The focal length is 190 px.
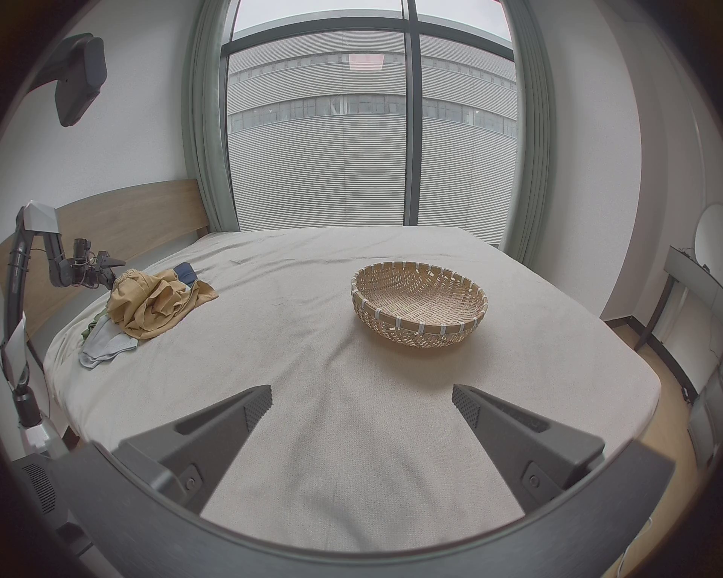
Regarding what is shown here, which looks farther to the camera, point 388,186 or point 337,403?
point 388,186

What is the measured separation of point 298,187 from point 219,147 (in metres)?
0.682

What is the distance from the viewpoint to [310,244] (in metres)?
0.923

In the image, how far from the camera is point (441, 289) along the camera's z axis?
1.572 ft

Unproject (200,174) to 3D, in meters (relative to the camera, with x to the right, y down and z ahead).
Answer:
(-1.191, -0.862, 1.062)

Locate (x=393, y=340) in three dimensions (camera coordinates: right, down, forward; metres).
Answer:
(0.056, 0.086, 0.324)

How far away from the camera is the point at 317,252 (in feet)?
2.666

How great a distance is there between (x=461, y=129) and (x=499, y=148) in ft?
1.088

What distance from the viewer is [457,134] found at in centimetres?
105.6

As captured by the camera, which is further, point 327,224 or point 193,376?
point 327,224

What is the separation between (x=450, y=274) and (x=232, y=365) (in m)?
0.508

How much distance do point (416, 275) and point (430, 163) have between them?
3.690 ft

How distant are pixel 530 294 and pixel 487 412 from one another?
640 mm

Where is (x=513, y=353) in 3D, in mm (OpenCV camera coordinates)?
(293, 121, 304)

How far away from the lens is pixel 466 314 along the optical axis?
380 millimetres

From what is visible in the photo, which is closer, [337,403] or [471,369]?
[337,403]

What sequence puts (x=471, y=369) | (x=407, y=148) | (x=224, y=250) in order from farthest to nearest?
(x=407, y=148)
(x=224, y=250)
(x=471, y=369)

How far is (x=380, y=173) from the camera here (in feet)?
4.277

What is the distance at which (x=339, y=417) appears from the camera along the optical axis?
22.9 cm

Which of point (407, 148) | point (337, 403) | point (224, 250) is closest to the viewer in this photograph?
point (337, 403)

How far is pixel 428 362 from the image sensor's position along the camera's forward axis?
1.006 ft

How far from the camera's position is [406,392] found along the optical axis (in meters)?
0.260

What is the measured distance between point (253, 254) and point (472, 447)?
3.172ft
